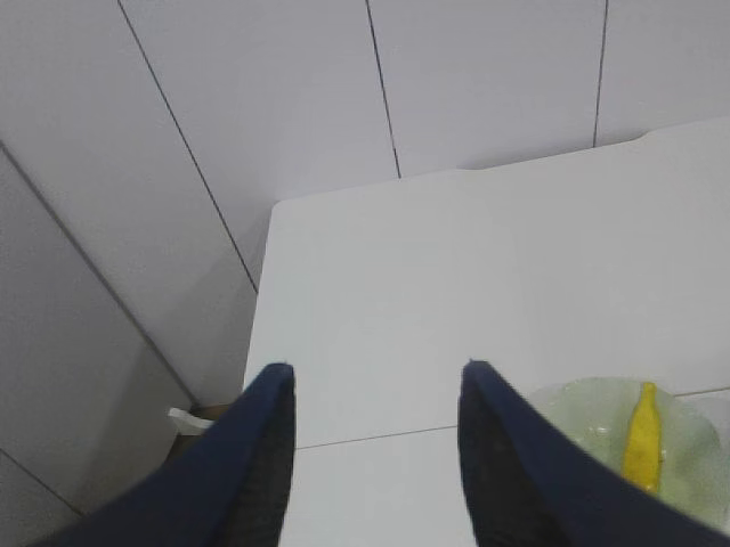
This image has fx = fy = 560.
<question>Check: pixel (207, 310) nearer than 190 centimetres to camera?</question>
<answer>yes</answer>
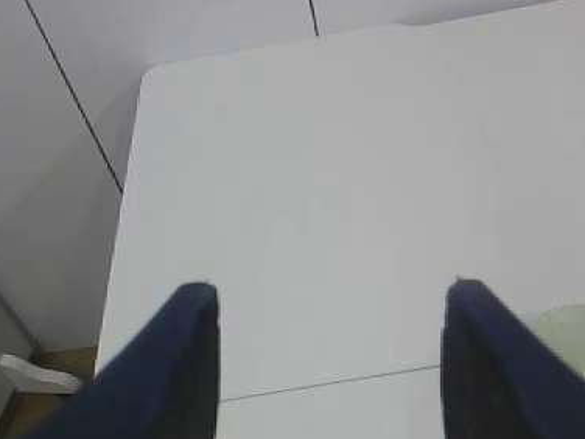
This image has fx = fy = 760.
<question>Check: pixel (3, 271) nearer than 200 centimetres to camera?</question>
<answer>yes</answer>
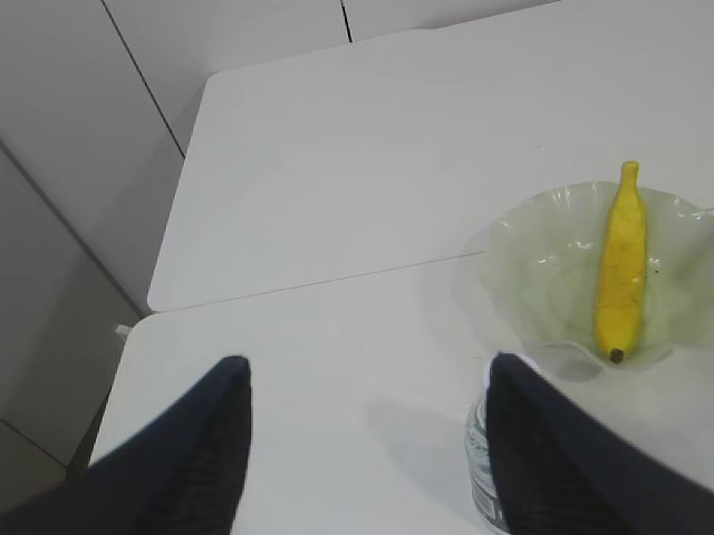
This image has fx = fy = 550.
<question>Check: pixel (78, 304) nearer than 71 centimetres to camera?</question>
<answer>no</answer>
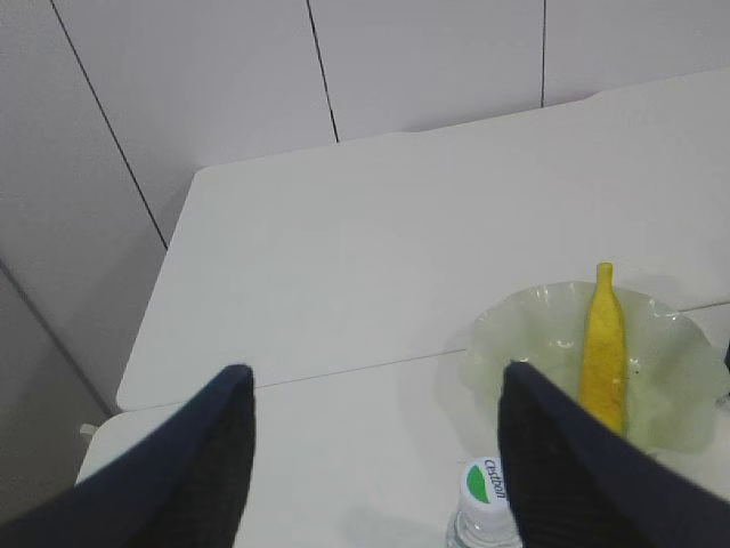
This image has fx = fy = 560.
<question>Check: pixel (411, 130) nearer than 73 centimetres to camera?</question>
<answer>no</answer>
